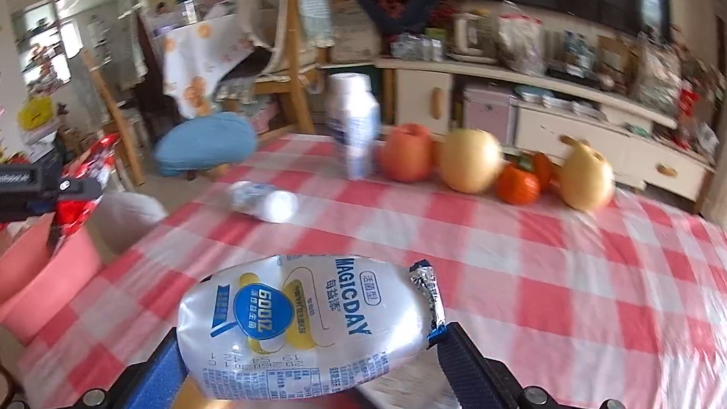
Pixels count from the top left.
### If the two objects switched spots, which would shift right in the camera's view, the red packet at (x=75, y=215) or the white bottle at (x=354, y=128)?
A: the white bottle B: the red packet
B: the red packet

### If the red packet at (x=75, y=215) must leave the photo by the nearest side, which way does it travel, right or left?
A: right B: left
B: left

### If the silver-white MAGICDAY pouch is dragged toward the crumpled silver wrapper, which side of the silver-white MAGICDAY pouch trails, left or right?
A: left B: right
A: left

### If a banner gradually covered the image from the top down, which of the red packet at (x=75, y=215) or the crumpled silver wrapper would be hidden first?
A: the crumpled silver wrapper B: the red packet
B: the red packet

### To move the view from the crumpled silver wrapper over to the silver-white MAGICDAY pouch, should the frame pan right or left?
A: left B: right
A: left

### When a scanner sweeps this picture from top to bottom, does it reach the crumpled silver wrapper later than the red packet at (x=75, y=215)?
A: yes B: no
A: yes

